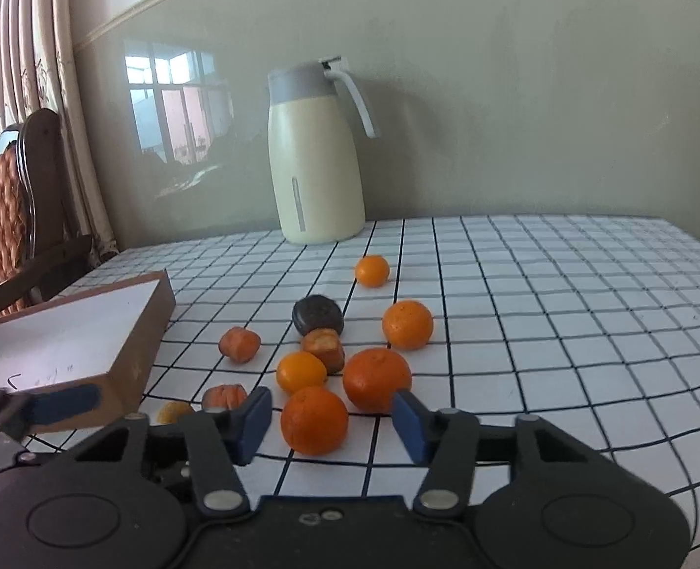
pixel (590,187) camera depth ... 55.0 centimeters
the cream jug seen at (315,162) camera depth ... 49.5 centimeters
pixel (392,294) camera depth ... 37.5 centimeters
the dark round fruit seen at (318,314) camera depth ... 30.2 centimeters
the bigger orange seen at (377,378) camera depth ... 20.9 centimeters
pixel (360,160) camera depth ... 61.5 centimeters
the checked tablecloth seen at (563,319) compared to pixel (153,236), nearer ... the checked tablecloth seen at (563,319)
